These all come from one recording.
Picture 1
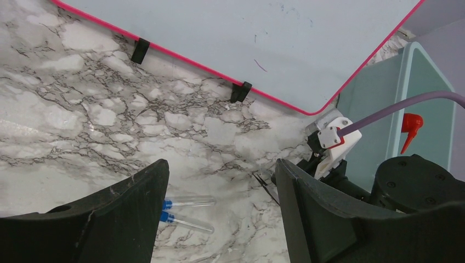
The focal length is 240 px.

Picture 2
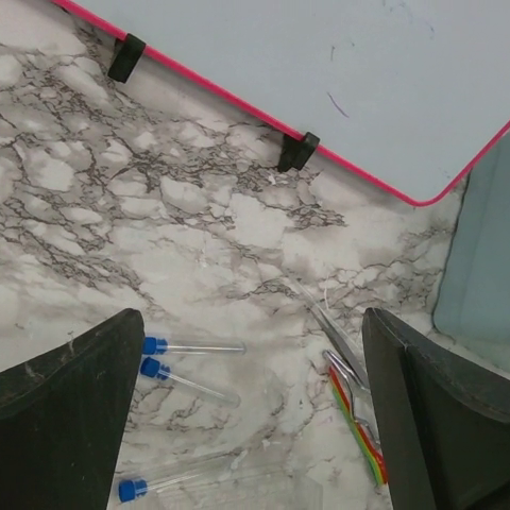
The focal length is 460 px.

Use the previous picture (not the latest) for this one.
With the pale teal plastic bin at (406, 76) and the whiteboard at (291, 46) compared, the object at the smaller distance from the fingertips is the whiteboard.
